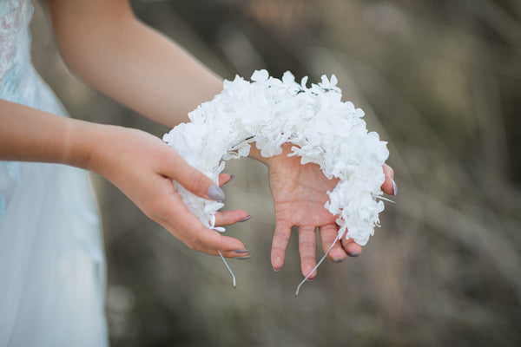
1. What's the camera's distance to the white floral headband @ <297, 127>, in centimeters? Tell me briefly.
The distance from the camera to the white floral headband @ <297, 127> is 47 centimeters.
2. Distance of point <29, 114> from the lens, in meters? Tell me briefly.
Relative to the camera, point <29, 114> sits at a depth of 0.40 meters.
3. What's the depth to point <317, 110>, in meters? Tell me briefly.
The depth of point <317, 110> is 0.47 meters.
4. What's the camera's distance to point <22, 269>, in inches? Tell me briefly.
Seen from the camera, point <22, 269> lies at a depth of 21 inches.
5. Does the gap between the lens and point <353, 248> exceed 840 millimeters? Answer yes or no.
No.
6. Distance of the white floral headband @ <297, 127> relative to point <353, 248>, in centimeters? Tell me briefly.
Point <353, 248> and the white floral headband @ <297, 127> are 11 centimeters apart.
